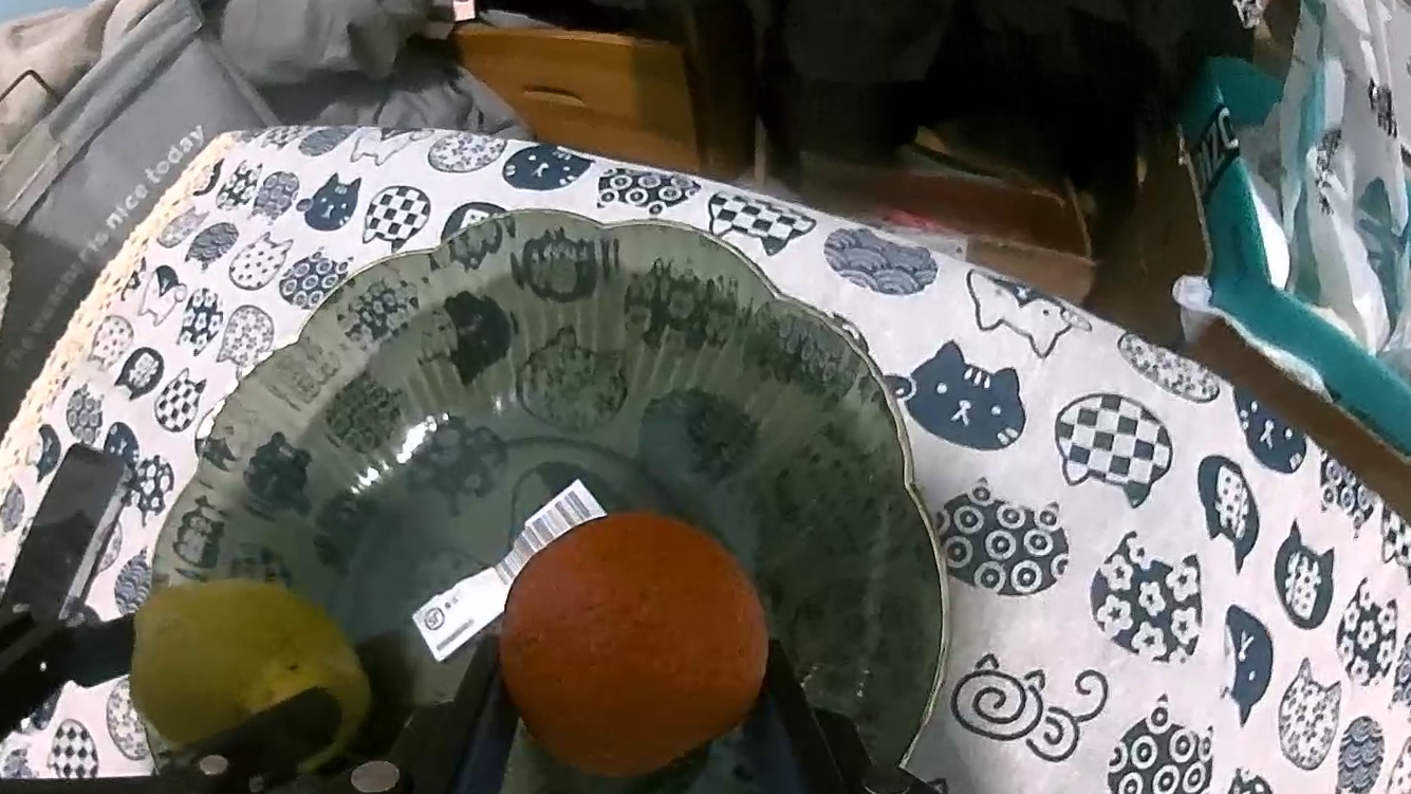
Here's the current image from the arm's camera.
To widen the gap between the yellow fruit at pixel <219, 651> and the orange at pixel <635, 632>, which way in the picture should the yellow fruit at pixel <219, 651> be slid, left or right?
Left.
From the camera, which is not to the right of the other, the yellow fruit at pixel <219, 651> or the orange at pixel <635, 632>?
The yellow fruit.
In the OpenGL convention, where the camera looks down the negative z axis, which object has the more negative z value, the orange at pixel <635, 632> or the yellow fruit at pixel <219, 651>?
The yellow fruit.
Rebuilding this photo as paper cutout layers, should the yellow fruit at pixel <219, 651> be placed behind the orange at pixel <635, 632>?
Yes.
